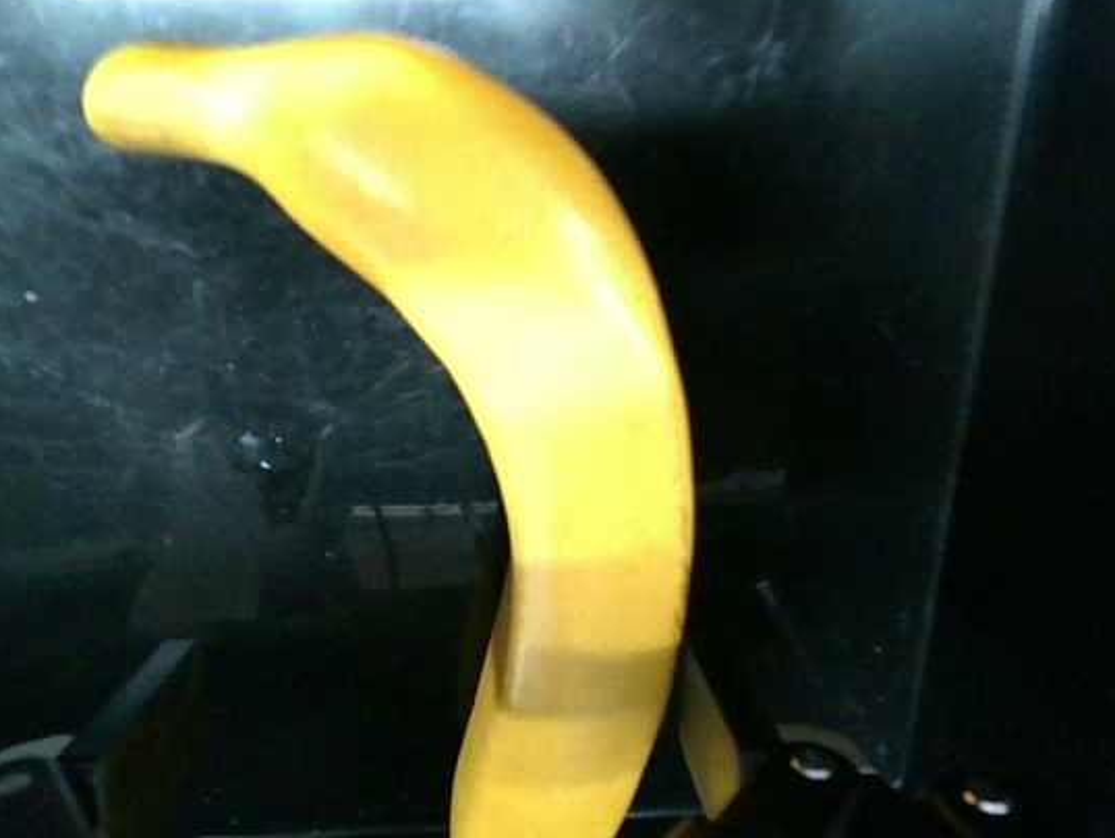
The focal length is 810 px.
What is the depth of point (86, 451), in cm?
16.4
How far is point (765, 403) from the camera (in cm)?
16.3
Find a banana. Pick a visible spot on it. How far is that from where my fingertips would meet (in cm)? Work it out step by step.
Where the fingertips would meet: at (447, 653), depth ~ 16.4 cm
Banana: at (533, 447), depth ~ 12.5 cm
Forward = object depth - fingertip depth = 12.5 - 16.4 = -3.9 cm
Right of the fingertips ~ 1.6 cm
Down from the fingertips ~ -4.7 cm
Total distance = sqrt(forward**2 + right**2 + down**2) = sqrt((-3.9)**2 + 1.6**2 + (-4.7)**2) = 6.3 cm
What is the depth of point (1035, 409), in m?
0.15
